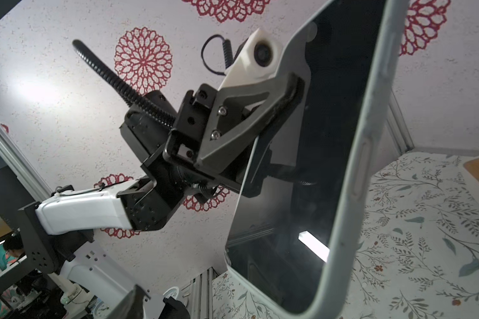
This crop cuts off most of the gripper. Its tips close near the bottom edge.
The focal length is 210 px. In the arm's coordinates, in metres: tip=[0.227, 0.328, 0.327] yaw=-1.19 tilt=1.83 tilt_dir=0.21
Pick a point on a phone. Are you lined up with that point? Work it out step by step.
Phone: pixel (291, 245)
Going straight down, the gripper lands: below the picture
Offset right in the picture ≈ 0.040 m
Offset up in the picture ≈ -0.003 m
Picture right, in the arm's axes = (cos(yaw), sin(yaw)) = (cos(-1.19), sin(-1.19)) = (0.372, -0.928)
Picture up, in the arm's axes = (-sin(yaw), cos(yaw)) = (0.928, 0.372)
Move = offset right × picture right + offset up × picture up = 0.040 × (0.372, -0.928) + (-0.003) × (0.928, 0.372) = (0.012, -0.038) m
New position = tip + move = (0.227, 0.328) + (0.012, -0.038) = (0.239, 0.290) m
Distance to move = √(0.012² + (-0.038)²) = 0.040 m
Lined up (within 0.02 m)? 0.040 ≥ 0.02, so no
